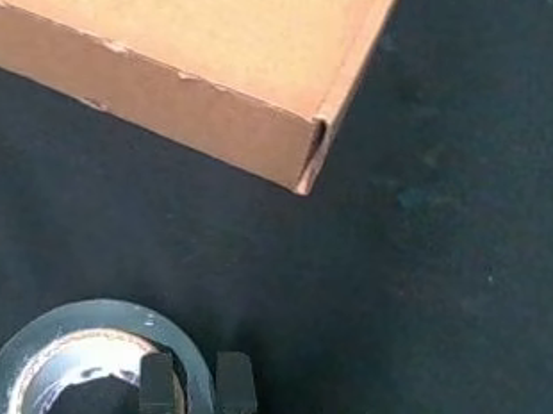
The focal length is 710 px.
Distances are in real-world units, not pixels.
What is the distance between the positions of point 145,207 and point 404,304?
0.280ft

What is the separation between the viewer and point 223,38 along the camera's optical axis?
0.267 m

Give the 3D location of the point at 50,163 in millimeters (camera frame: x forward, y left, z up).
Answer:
(230, 76, 15)

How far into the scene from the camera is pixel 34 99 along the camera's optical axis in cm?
24.3

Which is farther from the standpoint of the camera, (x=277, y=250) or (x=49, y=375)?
(x=277, y=250)

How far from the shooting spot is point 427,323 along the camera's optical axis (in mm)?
219

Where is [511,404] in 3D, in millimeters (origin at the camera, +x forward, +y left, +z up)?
(210, -64, -54)

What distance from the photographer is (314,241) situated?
22.8 cm

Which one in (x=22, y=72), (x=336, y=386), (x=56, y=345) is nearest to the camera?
(x=56, y=345)

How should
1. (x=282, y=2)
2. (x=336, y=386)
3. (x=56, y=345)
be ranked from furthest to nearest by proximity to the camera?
(x=282, y=2)
(x=336, y=386)
(x=56, y=345)

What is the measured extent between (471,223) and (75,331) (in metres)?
0.131

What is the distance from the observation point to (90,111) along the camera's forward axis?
243 mm

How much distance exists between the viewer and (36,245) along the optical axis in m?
0.215

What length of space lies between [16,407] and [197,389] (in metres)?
0.047

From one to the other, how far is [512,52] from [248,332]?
155mm

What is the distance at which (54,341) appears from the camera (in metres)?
0.183

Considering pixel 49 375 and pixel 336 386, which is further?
pixel 336 386

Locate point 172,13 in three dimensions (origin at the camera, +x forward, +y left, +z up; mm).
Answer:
(271, 41, 76)

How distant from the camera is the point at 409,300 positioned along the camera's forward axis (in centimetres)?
22.2

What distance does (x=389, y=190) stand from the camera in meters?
0.241

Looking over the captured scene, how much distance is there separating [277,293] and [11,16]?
12.4 cm

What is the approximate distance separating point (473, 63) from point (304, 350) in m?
0.134
